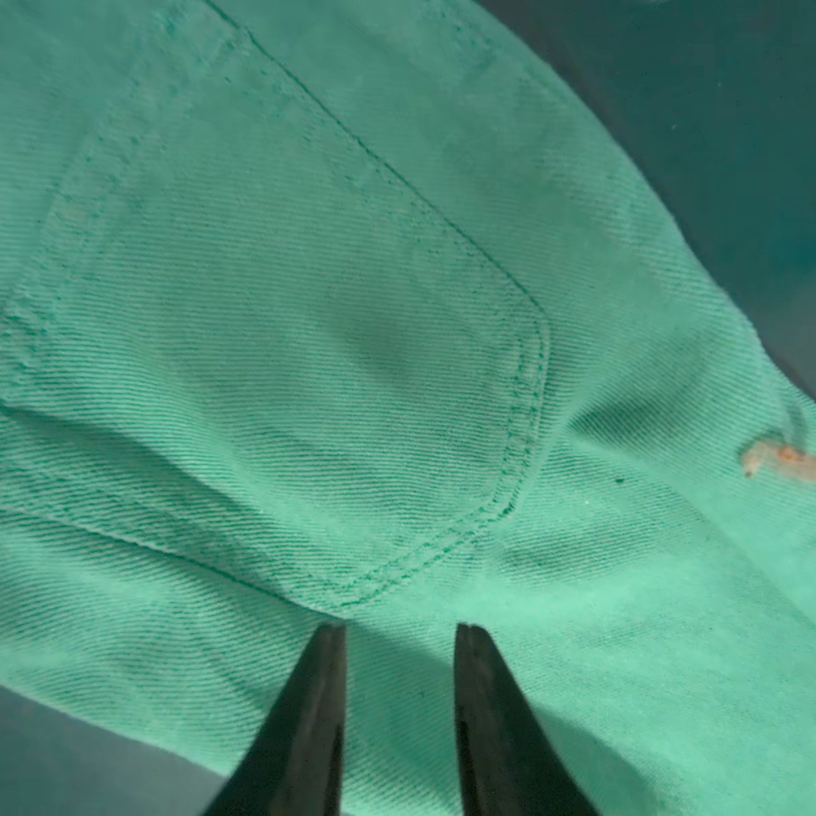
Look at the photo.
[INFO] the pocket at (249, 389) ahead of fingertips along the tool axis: 2 in
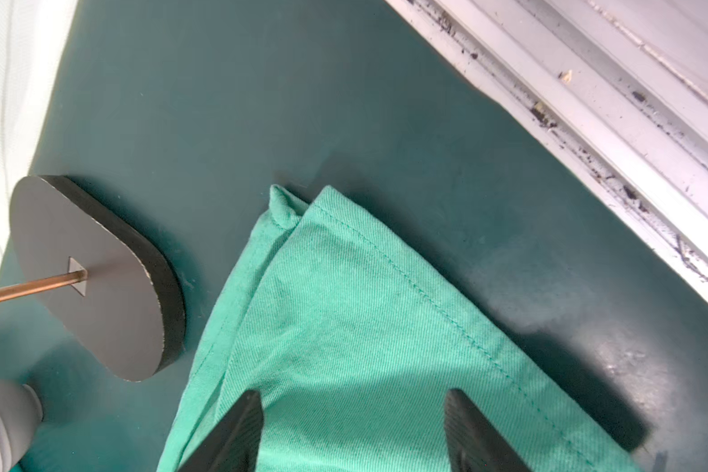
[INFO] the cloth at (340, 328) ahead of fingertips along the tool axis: 3 in
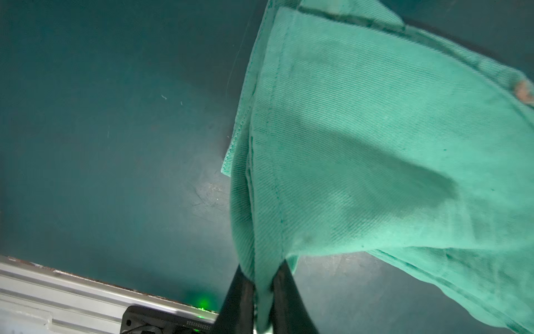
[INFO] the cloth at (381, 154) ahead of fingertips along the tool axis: 4 in
